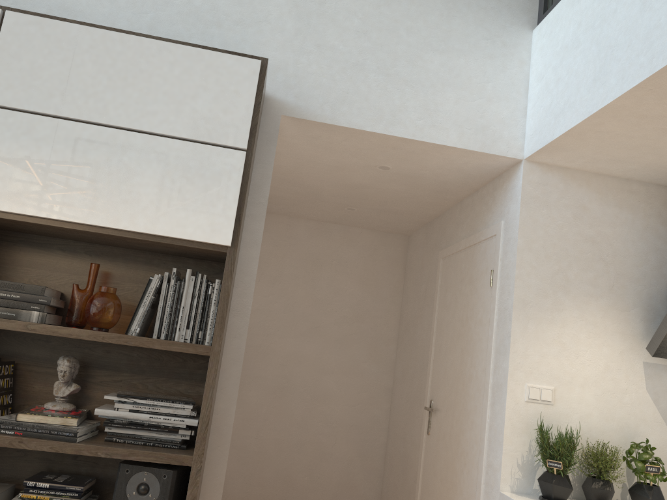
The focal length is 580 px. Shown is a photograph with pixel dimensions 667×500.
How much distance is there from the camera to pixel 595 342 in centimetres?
274

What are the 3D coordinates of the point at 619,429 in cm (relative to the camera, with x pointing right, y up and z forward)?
(133, -83, 268)

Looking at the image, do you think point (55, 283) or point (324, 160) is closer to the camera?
point (55, 283)

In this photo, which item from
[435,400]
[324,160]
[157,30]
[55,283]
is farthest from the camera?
[435,400]

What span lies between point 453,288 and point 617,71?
1.68m

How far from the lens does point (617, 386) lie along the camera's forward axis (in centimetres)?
272

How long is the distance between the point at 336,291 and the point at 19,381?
2641 mm

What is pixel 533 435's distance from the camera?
262cm

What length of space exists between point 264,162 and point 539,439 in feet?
5.70

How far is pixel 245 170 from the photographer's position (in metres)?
2.27

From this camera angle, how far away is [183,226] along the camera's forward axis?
219 cm

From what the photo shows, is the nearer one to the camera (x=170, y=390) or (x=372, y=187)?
(x=170, y=390)

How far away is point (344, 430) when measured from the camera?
4.45m

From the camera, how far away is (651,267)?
2.85 m

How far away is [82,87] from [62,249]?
678 millimetres

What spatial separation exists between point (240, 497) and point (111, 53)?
10.7 feet

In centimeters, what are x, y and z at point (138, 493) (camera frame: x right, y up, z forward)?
(-70, -87, 207)

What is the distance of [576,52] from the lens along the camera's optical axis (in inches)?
97.9

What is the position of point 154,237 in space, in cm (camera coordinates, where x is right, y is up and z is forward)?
(-67, 5, 218)

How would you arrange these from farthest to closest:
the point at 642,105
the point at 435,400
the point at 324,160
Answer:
1. the point at 435,400
2. the point at 324,160
3. the point at 642,105

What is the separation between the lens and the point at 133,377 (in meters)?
2.38

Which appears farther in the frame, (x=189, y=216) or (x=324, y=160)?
(x=324, y=160)

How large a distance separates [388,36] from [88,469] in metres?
2.35
